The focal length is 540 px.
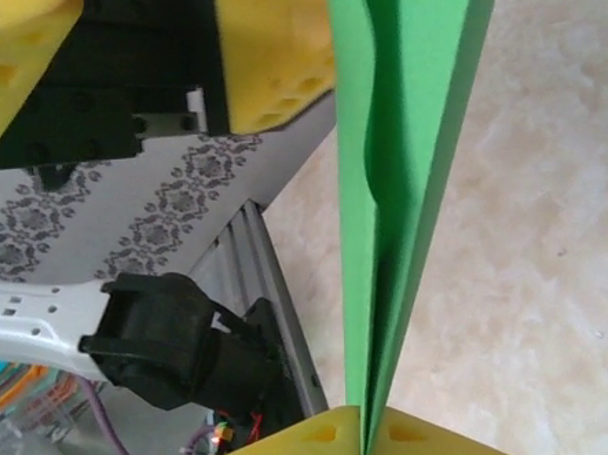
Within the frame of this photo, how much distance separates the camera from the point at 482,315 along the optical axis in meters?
0.332

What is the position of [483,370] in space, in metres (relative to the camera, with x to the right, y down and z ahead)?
(0.106, 0.085, 0.310)

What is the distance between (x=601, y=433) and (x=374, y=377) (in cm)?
22.6

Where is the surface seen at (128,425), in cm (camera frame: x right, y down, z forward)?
(-21.2, 24.1, 67.6)

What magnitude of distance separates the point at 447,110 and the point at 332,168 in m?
0.541

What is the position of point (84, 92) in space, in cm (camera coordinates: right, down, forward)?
(-6.9, -4.3, 17.9)

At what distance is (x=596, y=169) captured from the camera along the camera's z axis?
1.038ft

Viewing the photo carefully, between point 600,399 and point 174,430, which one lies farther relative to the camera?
point 174,430

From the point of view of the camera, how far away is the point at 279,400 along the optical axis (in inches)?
17.38

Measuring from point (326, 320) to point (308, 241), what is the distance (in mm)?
115

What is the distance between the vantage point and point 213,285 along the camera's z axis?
2.239ft

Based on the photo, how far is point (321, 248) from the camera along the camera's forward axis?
20.83 inches

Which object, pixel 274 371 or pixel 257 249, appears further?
pixel 257 249

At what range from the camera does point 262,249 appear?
629 millimetres

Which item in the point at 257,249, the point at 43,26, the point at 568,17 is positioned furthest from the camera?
the point at 257,249

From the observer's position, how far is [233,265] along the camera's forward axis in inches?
26.34

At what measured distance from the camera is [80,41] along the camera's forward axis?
0.178 metres

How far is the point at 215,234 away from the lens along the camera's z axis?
29.70 inches

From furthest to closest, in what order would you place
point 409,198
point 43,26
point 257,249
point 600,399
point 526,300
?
point 257,249 > point 526,300 > point 600,399 > point 43,26 > point 409,198

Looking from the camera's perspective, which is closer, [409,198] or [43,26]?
[409,198]

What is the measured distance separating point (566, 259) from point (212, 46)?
230 mm

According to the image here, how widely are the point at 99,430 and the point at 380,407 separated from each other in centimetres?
77.0

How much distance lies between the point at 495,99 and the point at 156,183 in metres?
0.441
